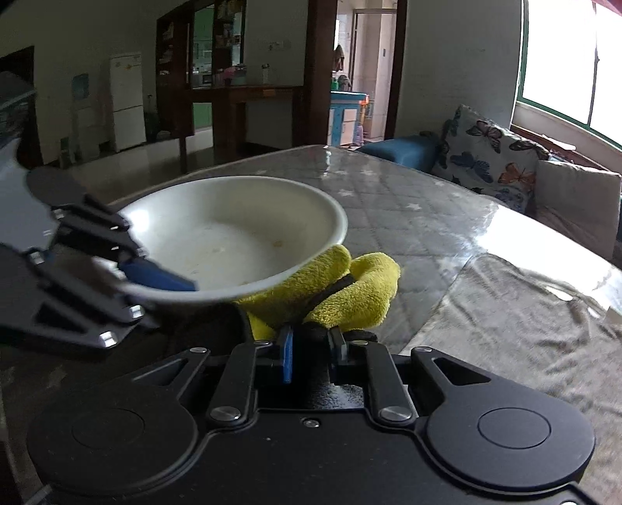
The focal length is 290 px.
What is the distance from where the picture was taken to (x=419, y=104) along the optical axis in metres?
1.64

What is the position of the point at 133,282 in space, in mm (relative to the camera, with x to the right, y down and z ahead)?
(-112, 15, 159)

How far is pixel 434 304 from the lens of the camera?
0.23 m

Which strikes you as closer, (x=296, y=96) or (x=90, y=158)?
(x=296, y=96)

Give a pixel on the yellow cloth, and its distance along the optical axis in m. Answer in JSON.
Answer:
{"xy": [342, 291], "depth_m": 0.148}

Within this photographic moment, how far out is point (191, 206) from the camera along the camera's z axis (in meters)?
0.30

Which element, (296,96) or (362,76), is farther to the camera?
(362,76)

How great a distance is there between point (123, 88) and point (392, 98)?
11.131ft

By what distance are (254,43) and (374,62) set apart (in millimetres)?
1962

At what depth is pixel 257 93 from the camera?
1855 mm

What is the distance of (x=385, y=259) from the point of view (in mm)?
182

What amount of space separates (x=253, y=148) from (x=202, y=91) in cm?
92.4

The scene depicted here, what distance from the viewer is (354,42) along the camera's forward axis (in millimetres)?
3138

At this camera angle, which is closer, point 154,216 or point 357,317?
point 357,317

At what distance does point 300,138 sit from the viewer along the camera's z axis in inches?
93.75

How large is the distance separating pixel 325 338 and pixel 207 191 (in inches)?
9.84

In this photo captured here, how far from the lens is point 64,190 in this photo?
0.14 metres

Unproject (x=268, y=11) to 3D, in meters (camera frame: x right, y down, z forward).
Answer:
(-0.389, -2.265, 1.937)
